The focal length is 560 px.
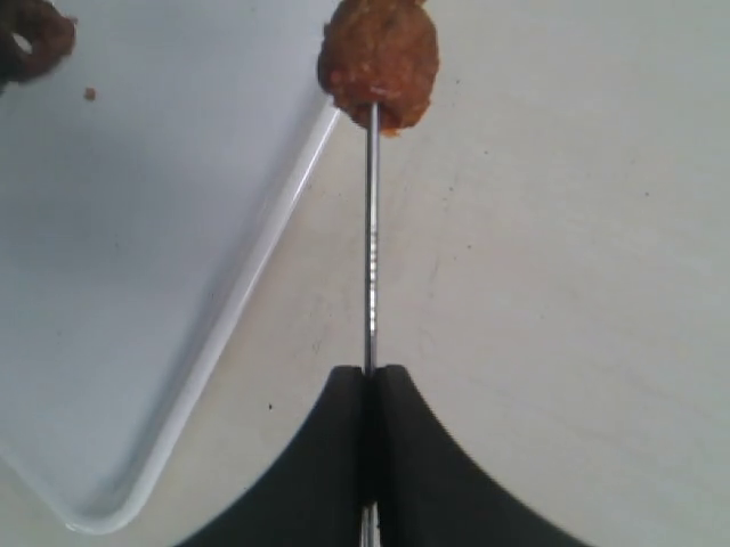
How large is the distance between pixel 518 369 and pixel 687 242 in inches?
2.40

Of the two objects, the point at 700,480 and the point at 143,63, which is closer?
the point at 700,480

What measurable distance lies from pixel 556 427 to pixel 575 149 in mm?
86

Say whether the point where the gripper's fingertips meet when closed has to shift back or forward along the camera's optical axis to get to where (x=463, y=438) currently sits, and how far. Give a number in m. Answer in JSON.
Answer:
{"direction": "forward", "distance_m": 0.059}

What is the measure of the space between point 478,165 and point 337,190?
2.05 inches

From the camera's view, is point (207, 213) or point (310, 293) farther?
point (207, 213)

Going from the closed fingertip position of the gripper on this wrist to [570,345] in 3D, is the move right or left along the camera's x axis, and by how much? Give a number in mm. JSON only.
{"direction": "right", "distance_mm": 61}

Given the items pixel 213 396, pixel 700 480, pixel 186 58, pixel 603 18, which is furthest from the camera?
pixel 186 58

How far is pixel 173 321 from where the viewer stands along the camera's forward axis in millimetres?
226

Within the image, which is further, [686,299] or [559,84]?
[559,84]

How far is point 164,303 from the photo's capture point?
0.23m

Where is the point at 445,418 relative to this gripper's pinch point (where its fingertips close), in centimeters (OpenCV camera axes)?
(2.5, 2.1, 6.2)

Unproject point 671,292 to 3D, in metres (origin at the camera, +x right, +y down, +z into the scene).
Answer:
(0.088, 0.012, 0.163)

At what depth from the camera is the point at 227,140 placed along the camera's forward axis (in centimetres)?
22.7

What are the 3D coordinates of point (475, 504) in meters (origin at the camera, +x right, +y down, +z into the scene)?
(0.013, 0.030, 0.068)

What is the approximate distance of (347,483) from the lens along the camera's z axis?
0.07 meters

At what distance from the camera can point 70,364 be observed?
244 millimetres

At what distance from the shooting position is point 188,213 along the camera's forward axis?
230mm

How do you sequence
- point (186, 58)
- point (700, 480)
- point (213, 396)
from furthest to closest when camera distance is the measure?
point (186, 58)
point (213, 396)
point (700, 480)

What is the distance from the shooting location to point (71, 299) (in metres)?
0.25

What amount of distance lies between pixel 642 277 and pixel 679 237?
15 mm

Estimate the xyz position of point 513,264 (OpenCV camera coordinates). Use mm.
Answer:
(48, 4, 180)

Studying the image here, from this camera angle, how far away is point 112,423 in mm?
232

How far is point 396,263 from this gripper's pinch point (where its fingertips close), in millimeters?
81

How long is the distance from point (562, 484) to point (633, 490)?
0.02m

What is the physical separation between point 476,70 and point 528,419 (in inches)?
4.57

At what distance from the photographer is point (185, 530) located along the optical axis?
0.703ft
